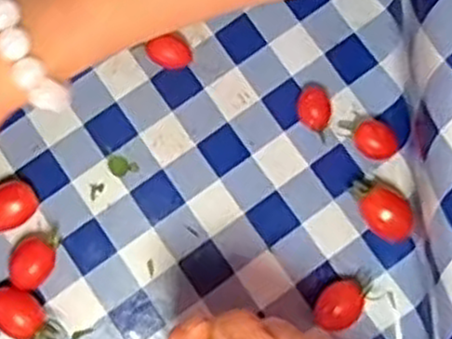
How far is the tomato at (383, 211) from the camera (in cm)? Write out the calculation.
Edges: (364, 178), (399, 242)
True size ≈ 4.2 cm
Size in the image = sqrt((399 - 364)^2 + (242 - 178)^2) = 73 px
Focal length ≈ 750 px
Distance = focal length * true size / size in the image = 750 * 4.2 / 73 = 43.2 cm
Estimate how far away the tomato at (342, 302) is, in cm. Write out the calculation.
Edges: (339, 278), (339, 332)
True size ≈ 3.0 cm
Size in the image = 332 - 278 = 54 px
Distance = focal length * true size / size in the image = 750 * 3.0 / 54 = 41.7 cm
